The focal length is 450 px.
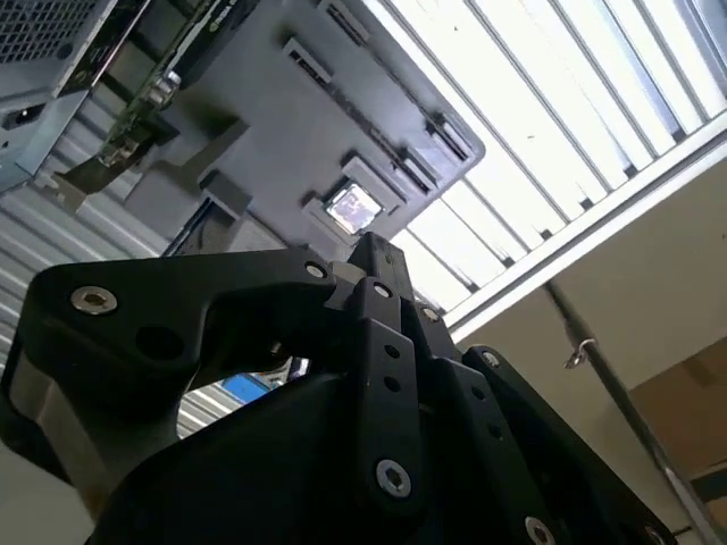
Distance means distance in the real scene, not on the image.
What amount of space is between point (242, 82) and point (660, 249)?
128.5 centimetres

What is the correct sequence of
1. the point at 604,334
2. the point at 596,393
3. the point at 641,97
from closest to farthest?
the point at 641,97, the point at 604,334, the point at 596,393

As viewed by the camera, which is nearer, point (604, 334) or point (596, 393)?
point (604, 334)

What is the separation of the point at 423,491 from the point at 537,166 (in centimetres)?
34.1

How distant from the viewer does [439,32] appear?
0.308m

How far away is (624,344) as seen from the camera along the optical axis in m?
1.401

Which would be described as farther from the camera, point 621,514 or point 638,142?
point 638,142

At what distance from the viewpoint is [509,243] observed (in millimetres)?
393

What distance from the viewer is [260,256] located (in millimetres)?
106

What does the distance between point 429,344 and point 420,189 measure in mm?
262

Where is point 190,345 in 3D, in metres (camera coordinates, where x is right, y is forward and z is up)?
(-0.028, 0.072, -0.012)

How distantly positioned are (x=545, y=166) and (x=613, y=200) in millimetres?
68

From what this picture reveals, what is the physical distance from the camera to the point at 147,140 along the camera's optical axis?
0.307m

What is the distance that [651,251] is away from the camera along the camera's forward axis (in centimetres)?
123.1

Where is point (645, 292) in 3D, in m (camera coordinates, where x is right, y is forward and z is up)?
(0.826, 1.299, -0.060)

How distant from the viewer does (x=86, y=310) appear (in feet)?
0.225

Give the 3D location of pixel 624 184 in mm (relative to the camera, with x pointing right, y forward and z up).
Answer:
(212, 362, 71)

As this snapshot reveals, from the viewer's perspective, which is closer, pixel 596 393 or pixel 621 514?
pixel 621 514

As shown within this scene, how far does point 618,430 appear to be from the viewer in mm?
1642

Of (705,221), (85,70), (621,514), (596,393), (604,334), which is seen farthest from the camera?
(596,393)

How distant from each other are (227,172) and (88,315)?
0.304m

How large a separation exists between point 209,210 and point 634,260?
4.159 feet

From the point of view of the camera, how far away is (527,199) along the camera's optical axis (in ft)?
1.217
